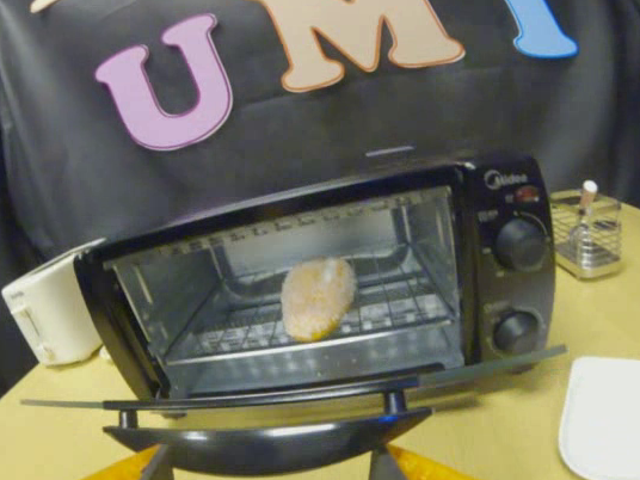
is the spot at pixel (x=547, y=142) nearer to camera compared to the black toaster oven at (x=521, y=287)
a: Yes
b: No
b
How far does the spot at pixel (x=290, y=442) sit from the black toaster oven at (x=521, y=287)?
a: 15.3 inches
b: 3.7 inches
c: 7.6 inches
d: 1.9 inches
c
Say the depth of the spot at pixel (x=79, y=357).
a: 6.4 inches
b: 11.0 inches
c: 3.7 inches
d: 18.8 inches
d
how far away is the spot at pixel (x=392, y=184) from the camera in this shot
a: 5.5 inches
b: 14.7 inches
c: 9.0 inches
c
